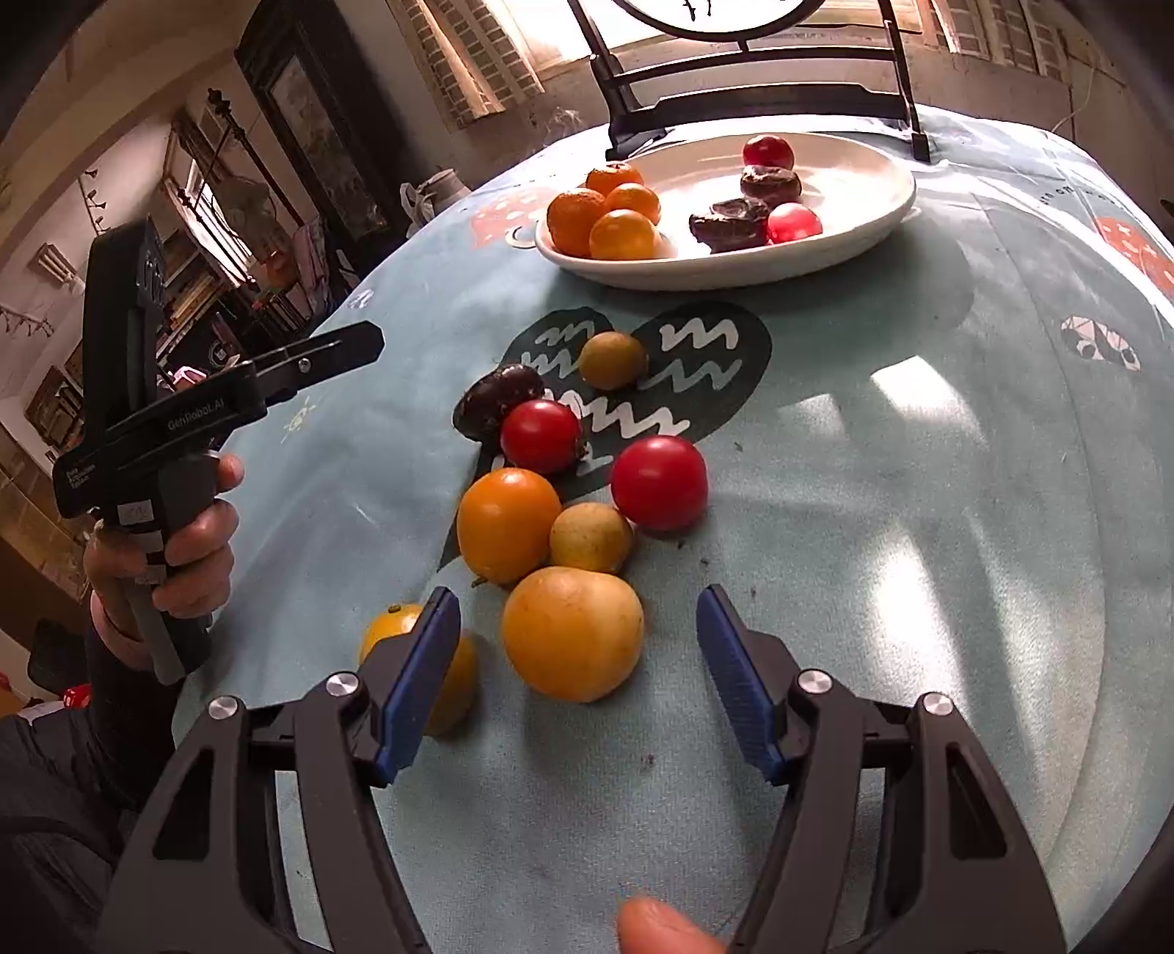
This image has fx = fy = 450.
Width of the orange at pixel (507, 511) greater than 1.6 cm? Yes
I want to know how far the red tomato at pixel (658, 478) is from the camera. The depth at the red tomato at pixel (658, 478) is 13.1 cm.
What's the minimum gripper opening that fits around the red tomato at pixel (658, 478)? The red tomato at pixel (658, 478) has a width of 3.0 cm.
